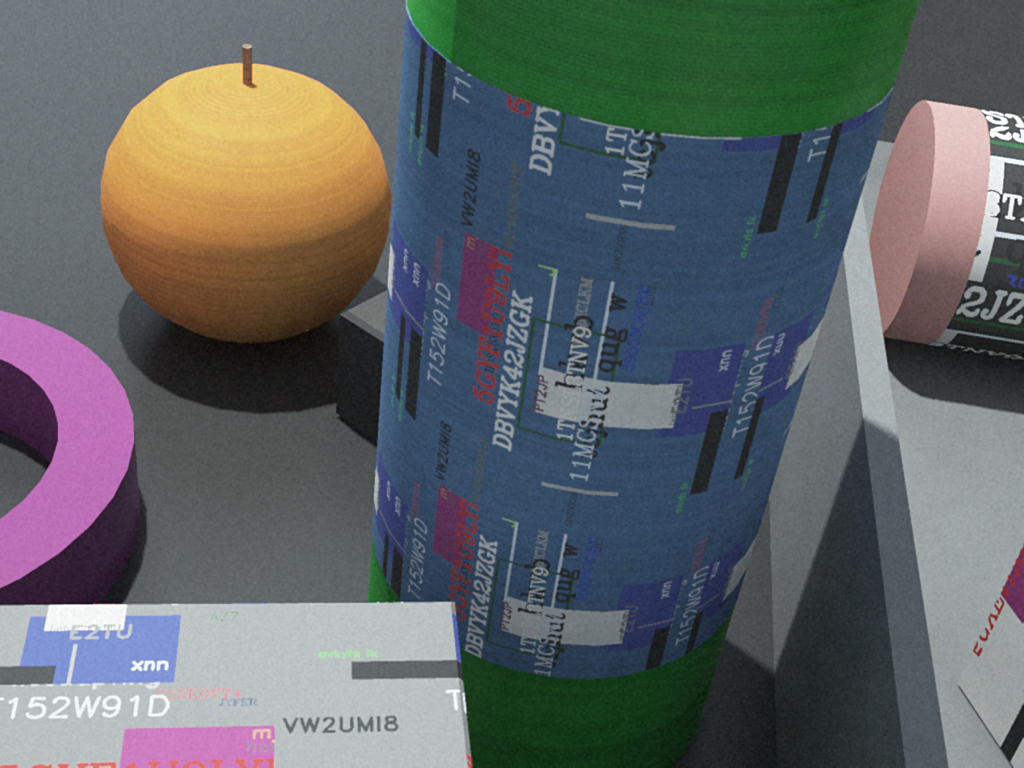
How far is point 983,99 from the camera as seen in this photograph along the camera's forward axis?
505 mm

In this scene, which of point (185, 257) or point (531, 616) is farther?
point (185, 257)

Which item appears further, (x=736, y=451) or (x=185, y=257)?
(x=185, y=257)

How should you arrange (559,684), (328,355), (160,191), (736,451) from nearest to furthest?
(736,451)
(559,684)
(160,191)
(328,355)

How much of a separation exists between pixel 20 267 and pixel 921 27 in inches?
12.66

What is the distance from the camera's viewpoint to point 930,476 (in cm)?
36.3

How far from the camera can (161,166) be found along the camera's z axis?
33.7cm

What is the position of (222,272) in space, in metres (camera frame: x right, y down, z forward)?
(-0.072, -0.028, 0.340)

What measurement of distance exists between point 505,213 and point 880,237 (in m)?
0.254

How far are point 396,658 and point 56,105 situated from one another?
0.333m

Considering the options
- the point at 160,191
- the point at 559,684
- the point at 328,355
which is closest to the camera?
the point at 559,684

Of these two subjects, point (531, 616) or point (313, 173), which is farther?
point (313, 173)

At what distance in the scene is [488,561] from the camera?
0.768 ft

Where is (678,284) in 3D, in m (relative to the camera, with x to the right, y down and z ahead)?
(0.024, -0.014, 0.195)

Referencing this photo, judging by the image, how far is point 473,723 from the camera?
26.0cm

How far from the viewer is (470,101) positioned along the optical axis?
0.190 m

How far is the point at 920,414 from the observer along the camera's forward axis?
385mm

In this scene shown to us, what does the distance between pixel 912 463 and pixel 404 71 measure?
0.701ft

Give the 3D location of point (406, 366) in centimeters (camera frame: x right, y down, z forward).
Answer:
(-1.8, -0.3, 22.8)

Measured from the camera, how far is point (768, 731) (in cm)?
29.3

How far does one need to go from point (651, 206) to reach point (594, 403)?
35 millimetres

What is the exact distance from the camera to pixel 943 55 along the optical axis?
0.497 meters

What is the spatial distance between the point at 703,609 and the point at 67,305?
22.1 centimetres
